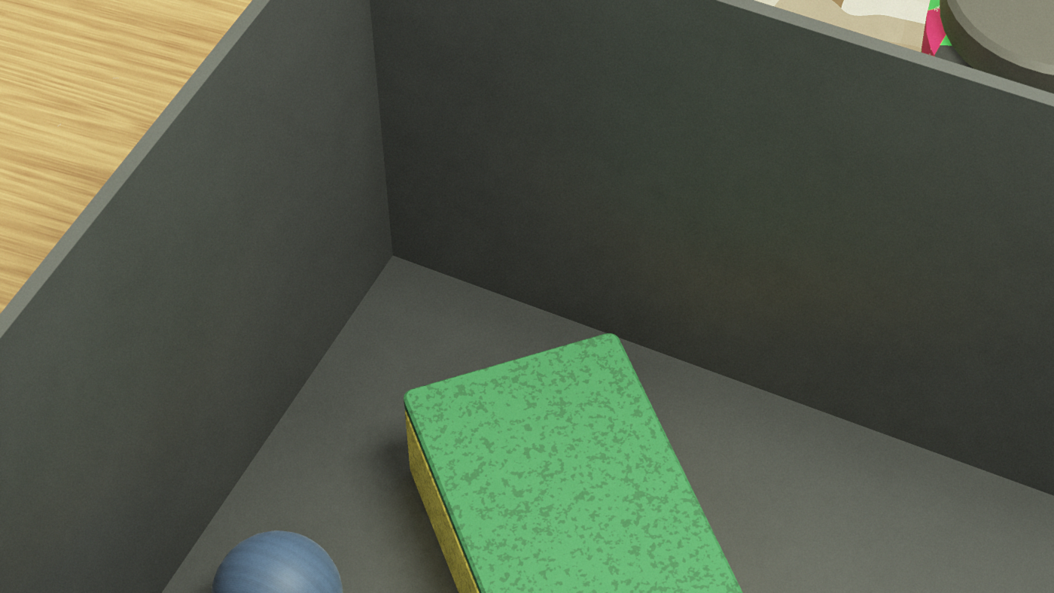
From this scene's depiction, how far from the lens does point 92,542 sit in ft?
2.30

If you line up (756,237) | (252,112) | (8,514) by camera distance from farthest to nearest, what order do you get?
1. (756,237)
2. (252,112)
3. (8,514)

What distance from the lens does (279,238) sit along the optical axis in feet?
2.46

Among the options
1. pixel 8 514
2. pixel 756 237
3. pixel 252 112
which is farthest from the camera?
pixel 756 237

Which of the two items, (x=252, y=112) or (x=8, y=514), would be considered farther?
(x=252, y=112)

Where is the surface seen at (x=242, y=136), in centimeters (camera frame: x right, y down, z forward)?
(-8.3, -4.6, 70.2)

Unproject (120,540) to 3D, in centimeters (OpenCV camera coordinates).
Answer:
(-12.0, 7.2, 71.8)

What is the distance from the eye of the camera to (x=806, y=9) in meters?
2.06

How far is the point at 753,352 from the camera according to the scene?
0.79m

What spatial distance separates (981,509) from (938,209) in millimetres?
118

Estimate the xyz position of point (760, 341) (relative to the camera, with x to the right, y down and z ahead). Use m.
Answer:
(0.076, 0.015, 0.788)

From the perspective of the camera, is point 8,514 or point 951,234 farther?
point 951,234

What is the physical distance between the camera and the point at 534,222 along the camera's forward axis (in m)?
0.80

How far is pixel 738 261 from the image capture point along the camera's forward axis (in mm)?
764

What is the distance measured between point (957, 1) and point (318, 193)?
207 millimetres

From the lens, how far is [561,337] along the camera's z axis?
0.82 meters

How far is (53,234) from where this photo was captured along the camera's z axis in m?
0.86

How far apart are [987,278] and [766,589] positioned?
121 millimetres

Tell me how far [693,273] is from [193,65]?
0.782 ft

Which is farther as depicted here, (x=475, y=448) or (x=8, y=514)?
(x=475, y=448)

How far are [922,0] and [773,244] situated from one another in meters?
1.36

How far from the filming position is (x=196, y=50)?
919mm

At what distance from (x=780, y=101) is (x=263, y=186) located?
0.16 meters
